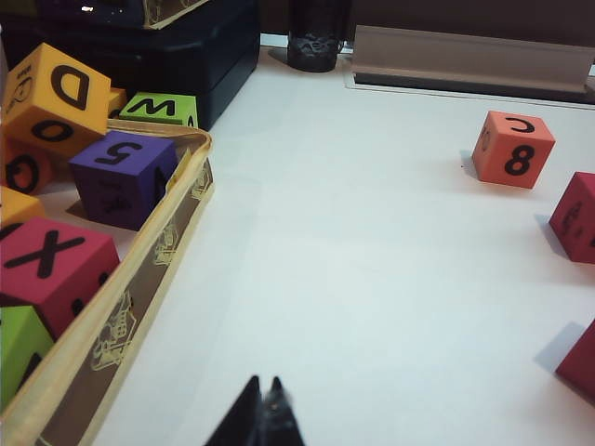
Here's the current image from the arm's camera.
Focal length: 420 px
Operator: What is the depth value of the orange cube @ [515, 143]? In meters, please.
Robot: It's about 0.378 meters away.
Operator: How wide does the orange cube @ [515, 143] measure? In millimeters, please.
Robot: It measures about 64 millimeters.
